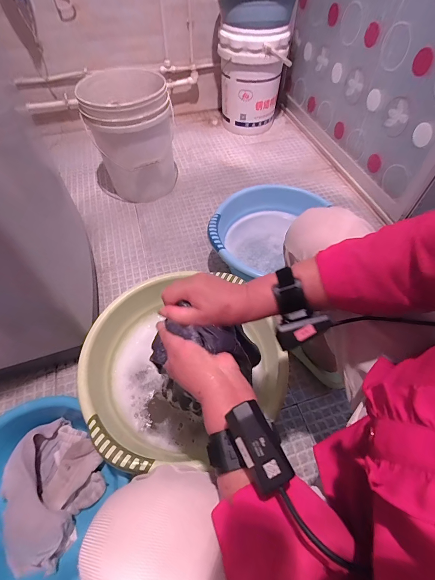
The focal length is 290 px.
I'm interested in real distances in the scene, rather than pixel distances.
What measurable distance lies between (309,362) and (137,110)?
35.59 inches

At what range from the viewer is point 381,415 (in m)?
0.25

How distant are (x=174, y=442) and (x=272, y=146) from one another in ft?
4.33

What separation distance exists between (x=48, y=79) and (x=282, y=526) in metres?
1.73

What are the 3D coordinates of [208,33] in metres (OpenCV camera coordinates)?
(-0.041, -1.150, 1.291)

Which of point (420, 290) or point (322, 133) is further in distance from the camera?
point (322, 133)

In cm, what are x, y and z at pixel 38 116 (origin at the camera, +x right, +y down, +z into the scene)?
(-81.4, -79.2, 131.1)

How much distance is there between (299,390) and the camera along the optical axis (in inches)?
29.78

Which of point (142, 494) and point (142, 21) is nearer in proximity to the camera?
point (142, 494)

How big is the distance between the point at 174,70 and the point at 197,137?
301 millimetres

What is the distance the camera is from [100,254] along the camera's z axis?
1.01 m

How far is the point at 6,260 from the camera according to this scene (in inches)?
23.96

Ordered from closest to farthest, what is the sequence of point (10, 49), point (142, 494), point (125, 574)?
point (125, 574) → point (142, 494) → point (10, 49)

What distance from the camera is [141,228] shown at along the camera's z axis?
1.07 metres

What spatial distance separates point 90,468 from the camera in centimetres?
59.4

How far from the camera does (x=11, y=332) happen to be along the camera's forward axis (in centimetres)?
64.3

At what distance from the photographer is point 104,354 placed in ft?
2.15

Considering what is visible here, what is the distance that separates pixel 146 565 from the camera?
0.24 m

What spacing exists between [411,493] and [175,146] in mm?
1505

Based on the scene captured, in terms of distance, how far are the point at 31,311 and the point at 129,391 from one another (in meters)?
0.29

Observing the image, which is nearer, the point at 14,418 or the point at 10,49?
the point at 14,418

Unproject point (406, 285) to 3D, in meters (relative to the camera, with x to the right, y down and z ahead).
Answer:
(0.206, -0.005, 0.314)

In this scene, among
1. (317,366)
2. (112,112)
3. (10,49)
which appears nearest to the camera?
(317,366)
